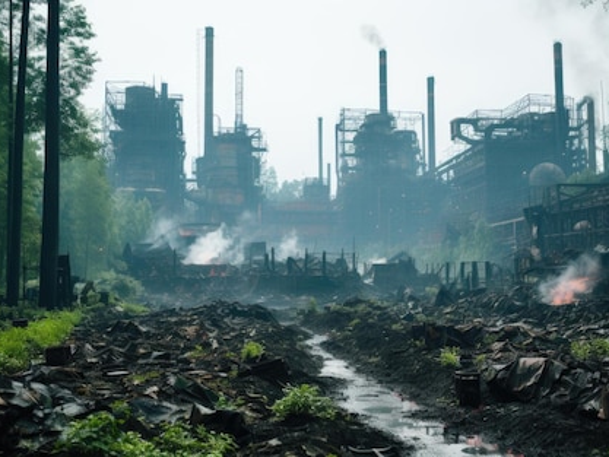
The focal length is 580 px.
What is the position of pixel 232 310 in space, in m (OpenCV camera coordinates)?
(-3.18, 3.67, 26.07)

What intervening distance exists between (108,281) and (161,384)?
33.1 meters

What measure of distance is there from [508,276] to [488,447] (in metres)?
28.8

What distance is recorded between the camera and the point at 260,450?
6944mm

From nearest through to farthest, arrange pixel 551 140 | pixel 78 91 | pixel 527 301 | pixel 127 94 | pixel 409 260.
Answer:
1. pixel 527 301
2. pixel 78 91
3. pixel 409 260
4. pixel 551 140
5. pixel 127 94

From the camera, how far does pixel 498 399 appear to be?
389 inches

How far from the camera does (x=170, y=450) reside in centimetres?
641

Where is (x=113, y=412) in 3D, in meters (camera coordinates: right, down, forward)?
(-2.25, 2.18, 6.98)

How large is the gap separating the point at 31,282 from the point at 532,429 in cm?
3033

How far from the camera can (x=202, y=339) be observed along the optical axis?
16.6 m

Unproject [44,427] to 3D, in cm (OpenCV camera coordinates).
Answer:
(-268, 206, 616)

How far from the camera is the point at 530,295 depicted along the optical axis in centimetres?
2446

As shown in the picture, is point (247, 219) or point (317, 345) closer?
point (317, 345)

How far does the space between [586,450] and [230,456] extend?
4.60 meters

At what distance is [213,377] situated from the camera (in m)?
10.7

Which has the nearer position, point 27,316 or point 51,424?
point 51,424

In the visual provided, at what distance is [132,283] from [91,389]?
3314 centimetres

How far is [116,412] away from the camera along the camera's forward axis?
274 inches

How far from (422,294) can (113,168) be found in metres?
43.7

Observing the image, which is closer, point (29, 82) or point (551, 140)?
point (29, 82)

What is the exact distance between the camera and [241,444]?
7221 millimetres

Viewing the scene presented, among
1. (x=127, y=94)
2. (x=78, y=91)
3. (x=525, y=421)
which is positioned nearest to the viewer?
(x=525, y=421)

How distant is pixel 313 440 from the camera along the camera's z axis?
7385 millimetres
